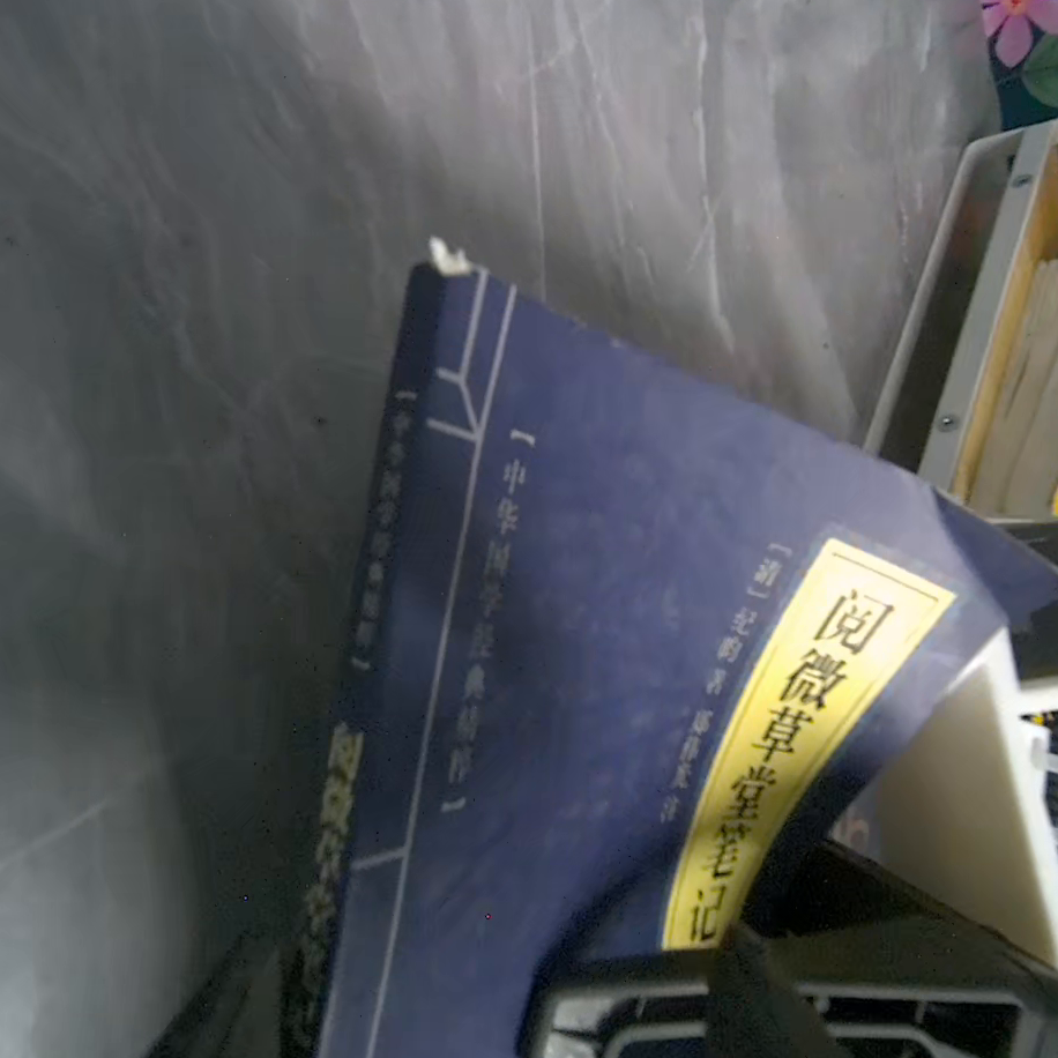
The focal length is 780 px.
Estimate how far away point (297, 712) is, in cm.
14.5
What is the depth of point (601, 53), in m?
0.188
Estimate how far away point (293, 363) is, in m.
0.138
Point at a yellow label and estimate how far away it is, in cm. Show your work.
Location: (862, 612)
Opposite edges: (671, 892), (894, 564)
Size in pixels = √((894 − 671)² + (892 − 564)²) = 397 px
Real size ≈ 7.1 cm
Depth = focal length × real size / size in pixels = 780 × 7.1 / 397 = 13.9 cm
